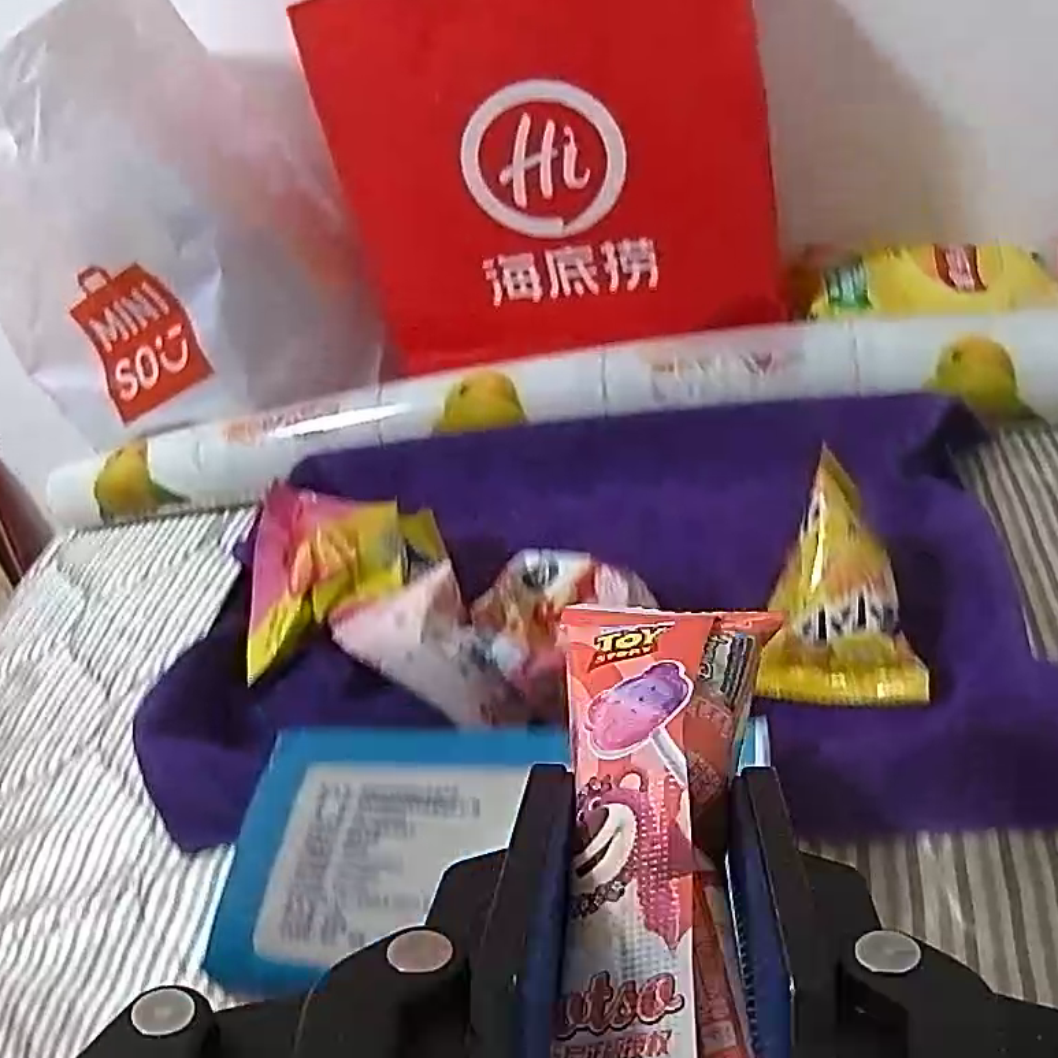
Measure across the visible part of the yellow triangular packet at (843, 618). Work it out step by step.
Physical size ≈ 8.5 cm
Opposite edges: (843, 470), (843, 706)
Apparent size = 706 - 470 = 236 px
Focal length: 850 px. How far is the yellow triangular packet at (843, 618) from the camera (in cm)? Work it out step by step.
Distance = focal length × physical size / apparent size = 850 × 8.5 / 236 = 30.6 cm
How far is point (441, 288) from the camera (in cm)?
44.5
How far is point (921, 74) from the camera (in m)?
0.440
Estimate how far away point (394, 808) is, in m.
0.227
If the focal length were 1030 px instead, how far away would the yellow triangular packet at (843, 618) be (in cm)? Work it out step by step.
Distance = focal length × physical size / apparent size = 1030 × 8.5 / 236 = 37.1 cm
